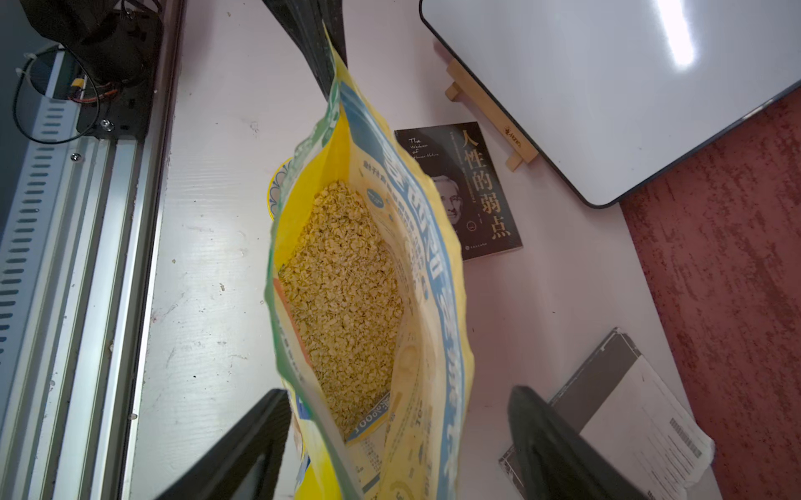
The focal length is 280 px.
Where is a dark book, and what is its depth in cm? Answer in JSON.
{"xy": [449, 151], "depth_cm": 44.2}
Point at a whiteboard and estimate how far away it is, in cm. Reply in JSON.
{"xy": [621, 82], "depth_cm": 34.6}
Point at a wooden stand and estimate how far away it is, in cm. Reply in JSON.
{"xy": [463, 86], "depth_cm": 44.2}
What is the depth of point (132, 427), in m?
0.292
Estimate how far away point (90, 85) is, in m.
0.359
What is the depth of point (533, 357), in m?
0.386
